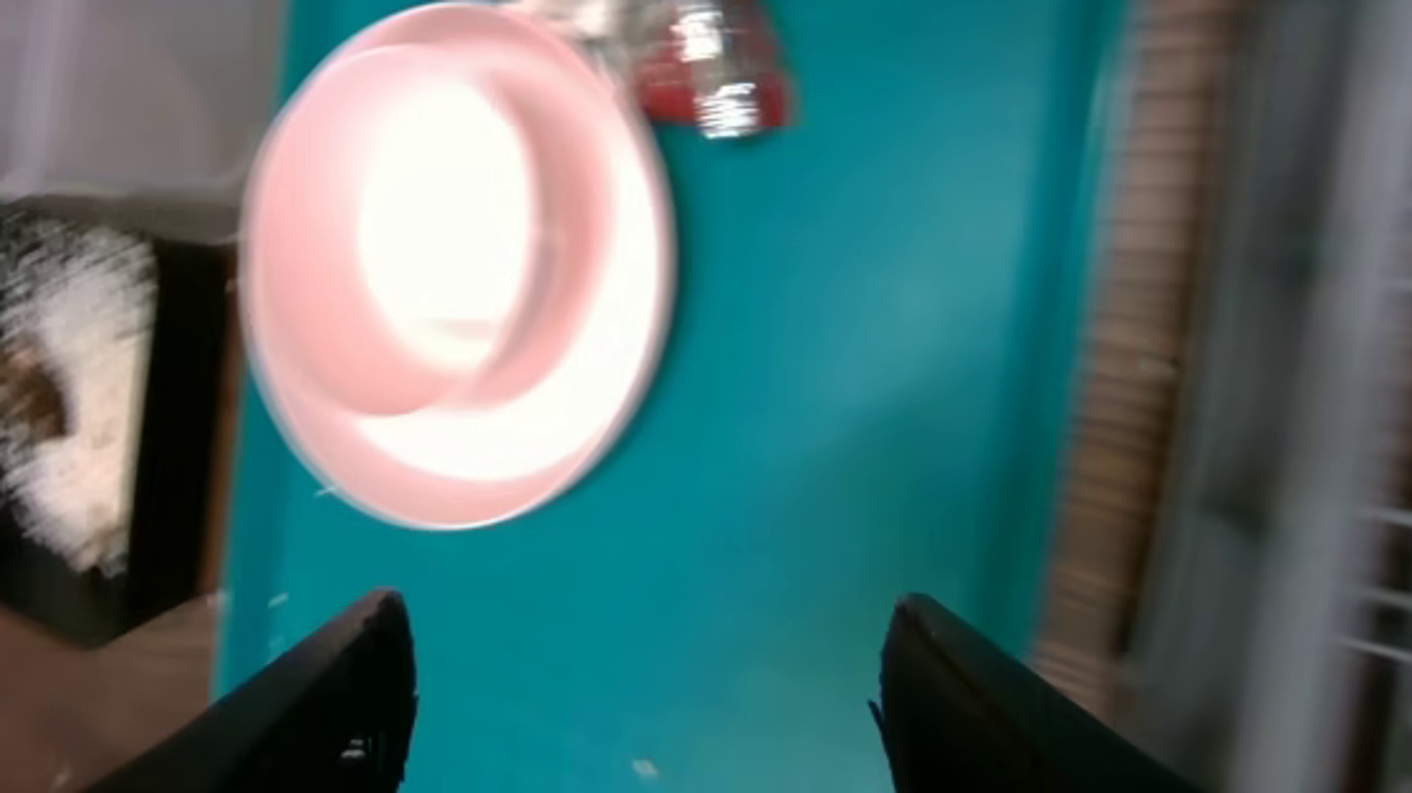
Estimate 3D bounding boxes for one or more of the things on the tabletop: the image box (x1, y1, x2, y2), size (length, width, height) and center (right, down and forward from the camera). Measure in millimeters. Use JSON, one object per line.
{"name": "pink bowl", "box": [240, 3, 674, 530], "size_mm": [182, 151, 45], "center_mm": [-86, -36, 275]}

